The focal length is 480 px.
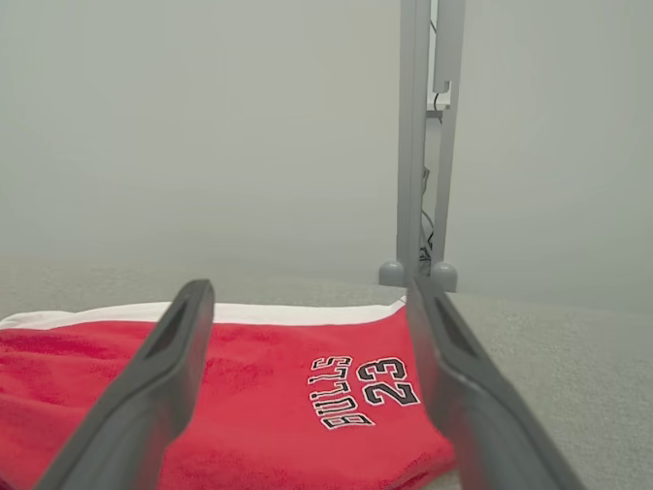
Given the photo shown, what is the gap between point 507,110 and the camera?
2.009 ft

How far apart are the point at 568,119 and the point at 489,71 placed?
11.2 centimetres

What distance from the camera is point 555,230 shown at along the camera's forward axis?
655mm

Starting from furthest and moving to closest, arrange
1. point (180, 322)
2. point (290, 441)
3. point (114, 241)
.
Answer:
1. point (114, 241)
2. point (290, 441)
3. point (180, 322)

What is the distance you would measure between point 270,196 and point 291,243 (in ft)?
0.277

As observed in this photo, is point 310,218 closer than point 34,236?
Yes

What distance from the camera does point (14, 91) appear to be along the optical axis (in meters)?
0.812

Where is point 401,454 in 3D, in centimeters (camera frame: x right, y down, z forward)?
(3.5, 10.0, 22.6)

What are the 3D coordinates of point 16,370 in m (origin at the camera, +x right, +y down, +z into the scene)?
(-0.167, 0.068, 0.246)

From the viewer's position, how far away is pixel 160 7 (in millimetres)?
678

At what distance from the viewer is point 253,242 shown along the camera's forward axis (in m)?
0.799

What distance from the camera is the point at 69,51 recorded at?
0.748 metres

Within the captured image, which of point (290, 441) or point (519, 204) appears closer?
point (290, 441)

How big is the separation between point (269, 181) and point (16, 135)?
0.504 metres

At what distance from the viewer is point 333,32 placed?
63.0 centimetres

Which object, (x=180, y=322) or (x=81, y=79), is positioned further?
(x=81, y=79)

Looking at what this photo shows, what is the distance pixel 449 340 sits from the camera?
0.291 ft

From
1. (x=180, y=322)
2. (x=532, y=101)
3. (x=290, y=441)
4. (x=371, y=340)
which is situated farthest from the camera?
(x=532, y=101)

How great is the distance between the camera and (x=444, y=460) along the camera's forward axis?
0.232 meters

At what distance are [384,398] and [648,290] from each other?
1.793ft

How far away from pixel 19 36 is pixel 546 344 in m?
0.888

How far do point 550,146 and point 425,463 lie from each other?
507 millimetres

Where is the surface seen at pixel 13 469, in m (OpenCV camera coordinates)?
(-0.136, 0.098, 0.197)
